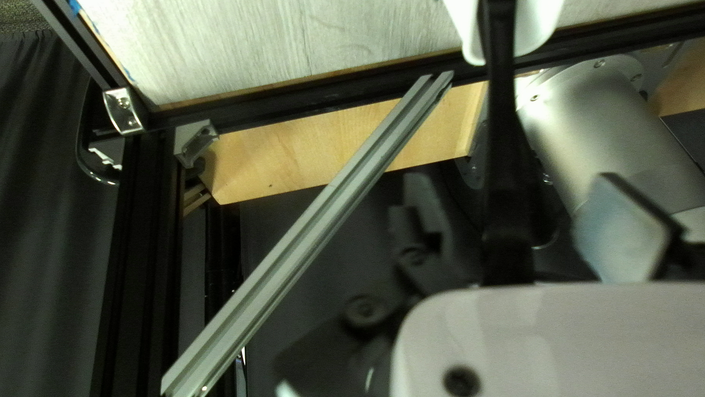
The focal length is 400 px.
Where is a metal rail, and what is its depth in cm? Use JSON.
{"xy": [316, 221], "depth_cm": 26.1}
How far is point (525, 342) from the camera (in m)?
0.073
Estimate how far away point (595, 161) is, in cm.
32.3
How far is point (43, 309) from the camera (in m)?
0.681
